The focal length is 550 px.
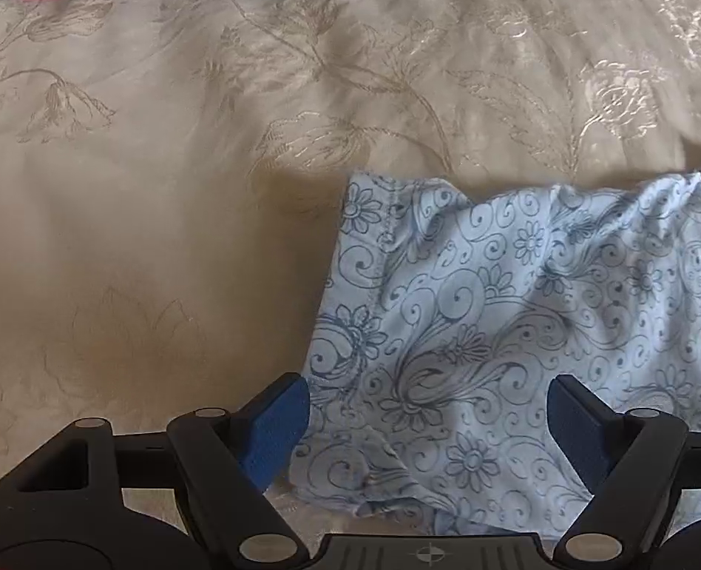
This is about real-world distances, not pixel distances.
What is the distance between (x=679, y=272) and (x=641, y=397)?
0.204 ft

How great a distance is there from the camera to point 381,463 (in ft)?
0.560

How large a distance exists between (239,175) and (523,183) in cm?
12.7

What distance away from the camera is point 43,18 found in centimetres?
27.3

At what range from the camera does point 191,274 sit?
0.211 m

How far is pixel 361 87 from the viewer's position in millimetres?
261

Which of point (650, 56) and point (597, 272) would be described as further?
point (650, 56)

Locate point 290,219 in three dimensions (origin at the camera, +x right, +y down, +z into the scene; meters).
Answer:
(-0.025, -0.026, 0.225)

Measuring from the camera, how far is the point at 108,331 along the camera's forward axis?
0.197 m

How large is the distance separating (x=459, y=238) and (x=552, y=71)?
14.1 centimetres

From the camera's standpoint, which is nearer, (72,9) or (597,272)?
(597,272)

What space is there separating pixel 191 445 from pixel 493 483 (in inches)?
4.45

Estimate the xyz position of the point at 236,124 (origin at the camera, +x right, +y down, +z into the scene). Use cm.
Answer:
(-5.4, -7.3, 24.5)

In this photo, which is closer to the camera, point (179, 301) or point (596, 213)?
point (179, 301)

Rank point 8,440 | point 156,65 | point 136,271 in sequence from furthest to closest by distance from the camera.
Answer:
point 156,65 > point 136,271 > point 8,440

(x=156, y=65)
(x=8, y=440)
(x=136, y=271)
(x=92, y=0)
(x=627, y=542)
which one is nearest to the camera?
(x=627, y=542)

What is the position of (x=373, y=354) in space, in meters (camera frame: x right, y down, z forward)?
(0.008, 0.025, 0.197)

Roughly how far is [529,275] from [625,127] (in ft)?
0.391

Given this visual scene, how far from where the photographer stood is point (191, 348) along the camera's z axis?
0.649ft

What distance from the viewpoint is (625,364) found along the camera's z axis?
0.664ft

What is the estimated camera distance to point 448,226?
0.201 m

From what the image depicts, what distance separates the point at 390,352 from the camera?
200mm

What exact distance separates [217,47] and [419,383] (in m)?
0.202
